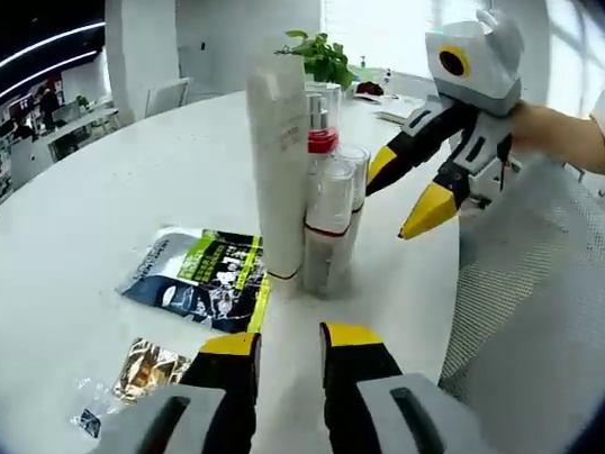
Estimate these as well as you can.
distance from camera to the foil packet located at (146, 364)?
0.138m

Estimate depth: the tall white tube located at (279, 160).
0.121m

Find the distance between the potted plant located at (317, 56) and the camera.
0.760m

